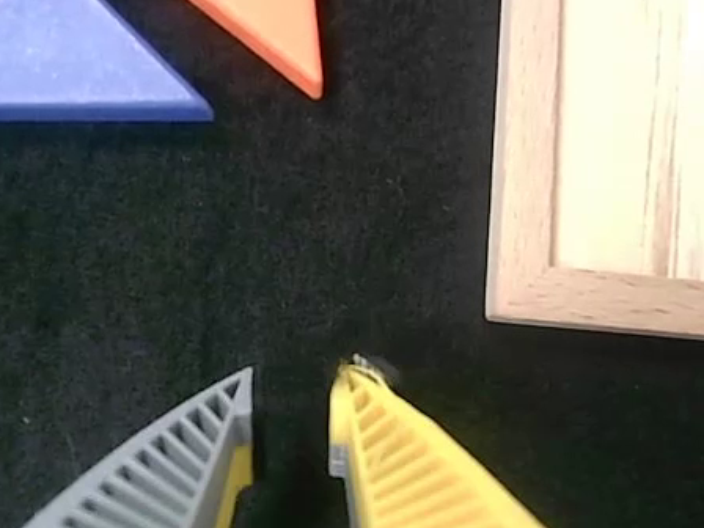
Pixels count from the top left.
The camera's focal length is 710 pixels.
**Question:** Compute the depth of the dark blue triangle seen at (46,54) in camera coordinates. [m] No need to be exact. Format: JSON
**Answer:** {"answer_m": 0.13}

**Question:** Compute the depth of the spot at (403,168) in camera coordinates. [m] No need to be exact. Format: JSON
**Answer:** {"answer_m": 0.14}

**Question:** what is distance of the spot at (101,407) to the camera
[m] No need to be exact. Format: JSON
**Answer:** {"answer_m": 0.13}

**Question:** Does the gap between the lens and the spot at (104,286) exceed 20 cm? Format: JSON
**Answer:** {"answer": false}

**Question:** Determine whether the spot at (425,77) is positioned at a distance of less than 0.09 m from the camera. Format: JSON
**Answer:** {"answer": false}

